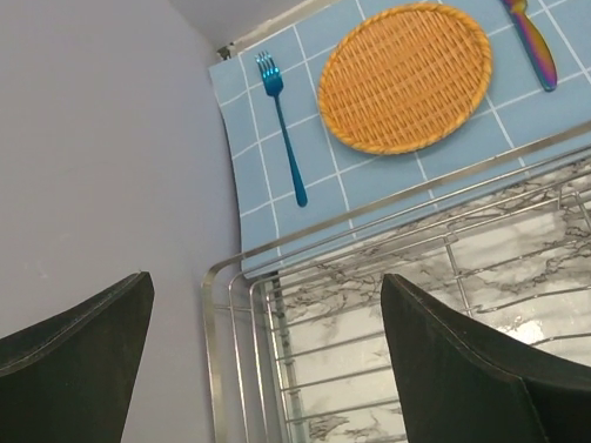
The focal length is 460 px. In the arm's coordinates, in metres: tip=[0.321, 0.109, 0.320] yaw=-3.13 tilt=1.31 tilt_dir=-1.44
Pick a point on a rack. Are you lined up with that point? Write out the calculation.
Rack: pixel (542, 250)
Spot straight below the gripper: (431, 373)
Offset right in the picture ≈ 0.105 m
Offset up in the picture ≈ 0.093 m
Picture right, in the arm's axes = (cos(yaw), sin(yaw)) = (cos(-3.13), sin(-3.13)) = (-1.000, -0.012)
Picture up, in the arm's axes = (-sin(yaw), cos(yaw)) = (0.012, -1.000)
Move = offset right × picture right + offset up × picture up = 0.105 × (-1.000, -0.012) + 0.093 × (0.012, -1.000) = (-0.104, -0.094) m
Goal = tip + move = (0.321, 0.109) + (-0.104, -0.094) = (0.217, 0.015) m
Distance to move = √((-0.104)² + (-0.094)²) = 0.140 m
Lined up (within 0.02 m)? 0.140 ≥ 0.02, so no
